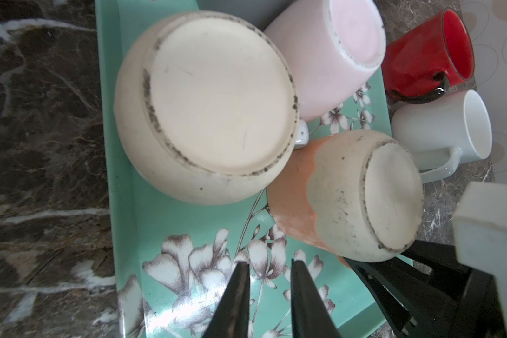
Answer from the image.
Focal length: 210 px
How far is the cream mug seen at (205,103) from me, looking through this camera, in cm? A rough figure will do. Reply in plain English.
From the viewpoint of this photo, the cream mug seen at (205,103) is 8 cm away.
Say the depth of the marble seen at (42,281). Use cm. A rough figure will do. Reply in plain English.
From the viewpoint of this photo, the marble seen at (42,281) is 12 cm away.
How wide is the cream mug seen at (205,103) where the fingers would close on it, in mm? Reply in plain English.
The width across the cream mug seen at (205,103) works out to 77 mm.
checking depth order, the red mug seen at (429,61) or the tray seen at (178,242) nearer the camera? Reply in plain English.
Of the two, the red mug seen at (429,61) and the tray seen at (178,242), the one nearest the camera is the tray.
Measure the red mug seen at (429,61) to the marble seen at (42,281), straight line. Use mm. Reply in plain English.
The distance of the red mug seen at (429,61) from the marble seen at (42,281) is about 395 mm.
